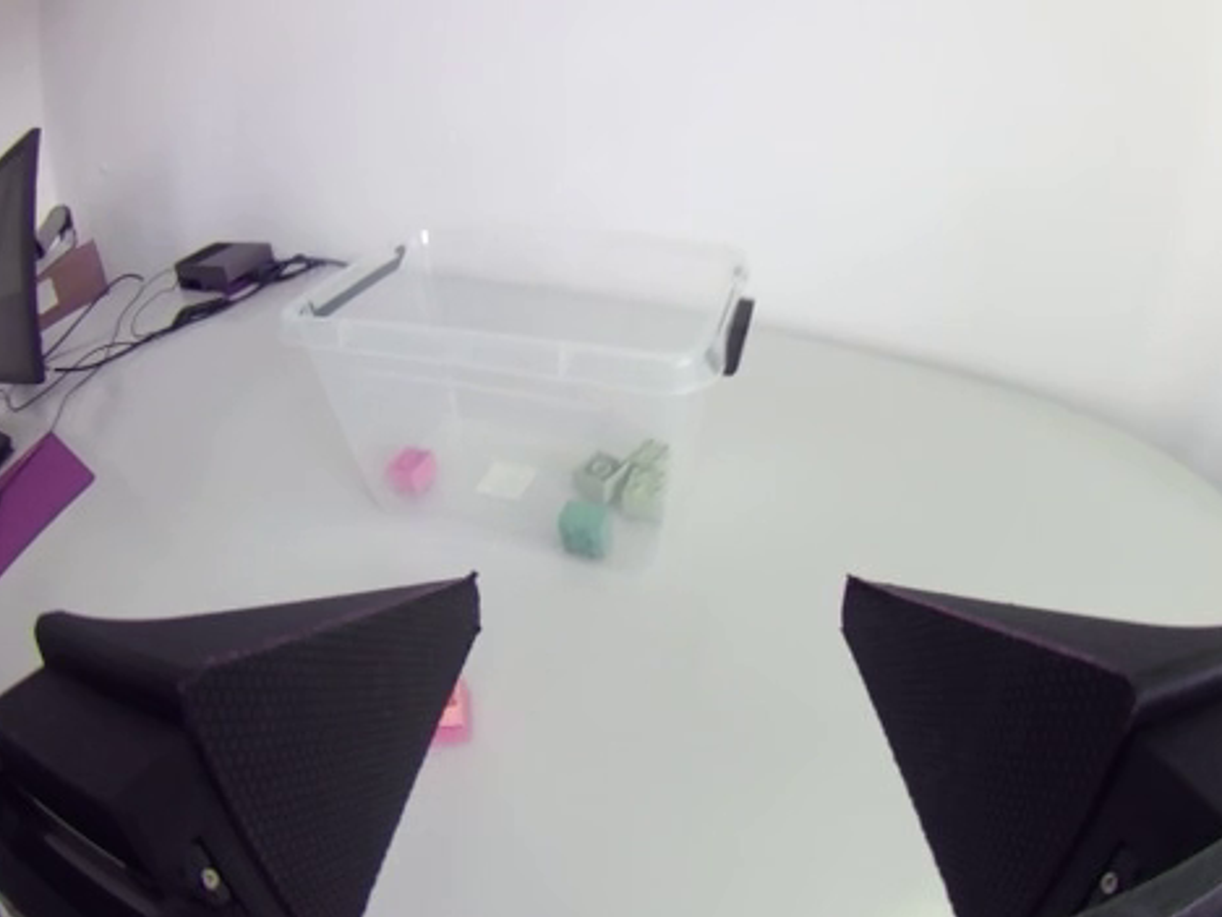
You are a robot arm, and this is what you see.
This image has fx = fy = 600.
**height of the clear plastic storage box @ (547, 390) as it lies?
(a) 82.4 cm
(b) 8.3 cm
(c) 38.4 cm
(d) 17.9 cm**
(d)

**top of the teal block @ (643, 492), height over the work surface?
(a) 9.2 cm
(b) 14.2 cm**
(a)

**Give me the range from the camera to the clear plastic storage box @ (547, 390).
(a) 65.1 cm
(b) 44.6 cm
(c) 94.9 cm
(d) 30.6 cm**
(d)

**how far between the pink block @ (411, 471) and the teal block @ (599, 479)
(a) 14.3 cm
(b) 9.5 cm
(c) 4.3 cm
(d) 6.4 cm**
(a)

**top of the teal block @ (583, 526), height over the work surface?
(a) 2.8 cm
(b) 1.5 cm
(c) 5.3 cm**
(c)

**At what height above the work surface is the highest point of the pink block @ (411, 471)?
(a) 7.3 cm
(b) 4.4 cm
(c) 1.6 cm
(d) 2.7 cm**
(a)

